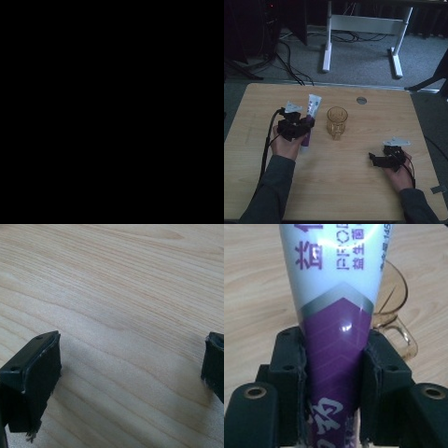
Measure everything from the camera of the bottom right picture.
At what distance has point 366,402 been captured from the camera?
3.46 inches

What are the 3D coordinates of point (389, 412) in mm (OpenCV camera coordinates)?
(15, 22, 81)

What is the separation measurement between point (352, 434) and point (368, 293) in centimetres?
4.9

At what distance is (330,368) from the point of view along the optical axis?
8.8 centimetres

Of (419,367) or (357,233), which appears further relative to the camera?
(419,367)

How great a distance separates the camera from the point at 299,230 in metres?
0.078

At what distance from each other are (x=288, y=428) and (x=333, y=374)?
0.072ft

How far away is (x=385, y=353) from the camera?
0.088 meters

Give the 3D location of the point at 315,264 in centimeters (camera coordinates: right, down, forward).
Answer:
(-0.6, -2.1, 8.1)

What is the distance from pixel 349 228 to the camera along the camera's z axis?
80 mm

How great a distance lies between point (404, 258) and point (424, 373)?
20.9 cm

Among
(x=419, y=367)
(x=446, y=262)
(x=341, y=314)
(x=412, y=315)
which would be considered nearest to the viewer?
(x=341, y=314)

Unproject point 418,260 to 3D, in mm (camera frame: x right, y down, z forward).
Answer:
(128, -118, 447)

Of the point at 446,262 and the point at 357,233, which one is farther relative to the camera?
the point at 446,262

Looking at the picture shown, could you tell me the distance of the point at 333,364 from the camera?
0.289 ft

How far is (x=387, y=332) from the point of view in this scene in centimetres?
21.4

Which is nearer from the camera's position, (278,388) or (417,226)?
(278,388)

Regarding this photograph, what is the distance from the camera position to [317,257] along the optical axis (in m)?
0.080

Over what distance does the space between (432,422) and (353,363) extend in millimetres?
33

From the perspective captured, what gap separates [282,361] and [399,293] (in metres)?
0.170

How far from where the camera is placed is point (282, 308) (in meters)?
0.310

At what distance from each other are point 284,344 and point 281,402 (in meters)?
0.021

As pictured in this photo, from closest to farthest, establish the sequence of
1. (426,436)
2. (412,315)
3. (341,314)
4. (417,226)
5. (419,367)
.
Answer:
(426,436)
(341,314)
(419,367)
(412,315)
(417,226)
